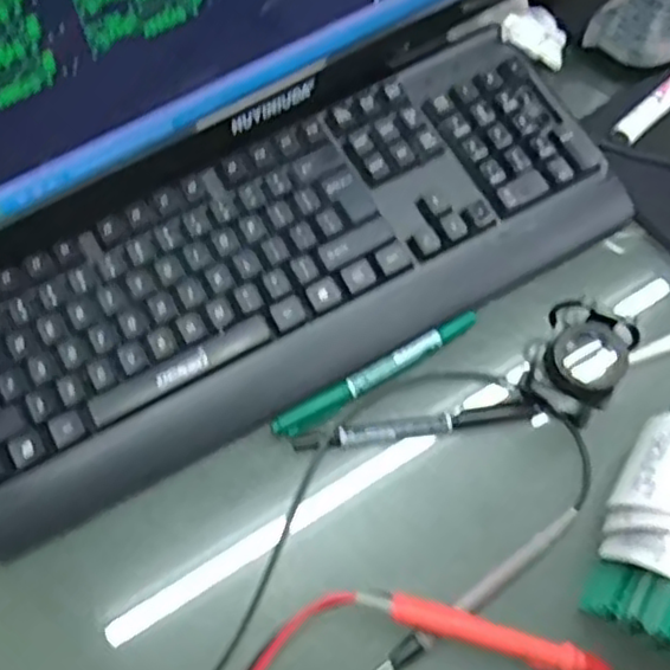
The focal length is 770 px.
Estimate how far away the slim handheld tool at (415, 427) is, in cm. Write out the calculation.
Edges: (293, 446), (536, 407)
Actual span across the view ≈ 14.4 cm
Span in pixels = √((536 − 293)² + (446 − 407)²) = 246 px
Depth = focal length × actual span / span in pixels = 770 × 14.4 / 246 = 45.1 cm
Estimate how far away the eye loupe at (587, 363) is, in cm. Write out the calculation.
Edges: (611, 314), (551, 413)
Actual span across the view ≈ 6.5 cm
Span in pixels = √((611 − 551)² + (413 − 314)²) = 116 px
Depth = focal length × actual span / span in pixels = 770 × 6.5 / 116 = 43.1 cm
